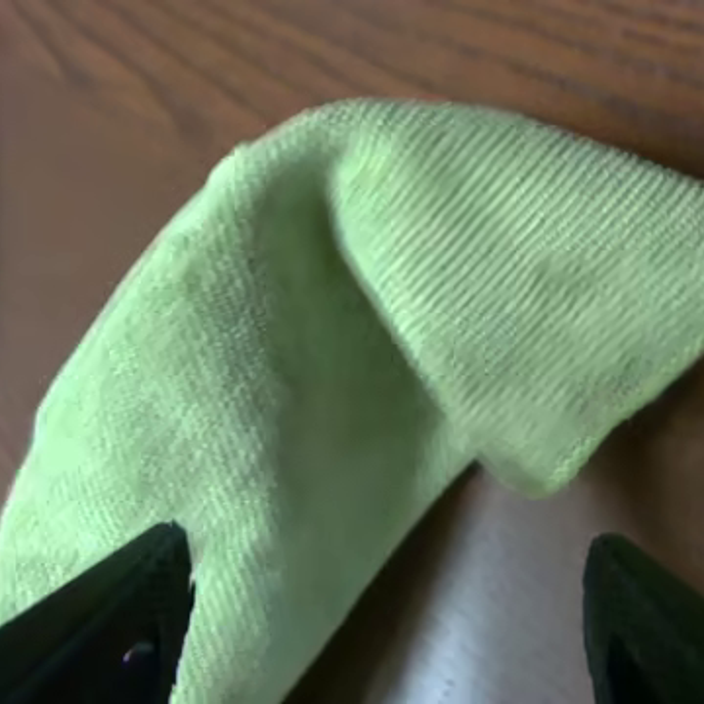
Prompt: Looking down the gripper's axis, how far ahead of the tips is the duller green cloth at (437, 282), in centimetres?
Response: That'd be 4.1 centimetres.

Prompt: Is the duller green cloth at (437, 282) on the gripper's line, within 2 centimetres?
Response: No.

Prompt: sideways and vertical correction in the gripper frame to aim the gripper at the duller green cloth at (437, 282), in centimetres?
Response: The gripper should go 0.9 centimetres right and 3.3 centimetres up.

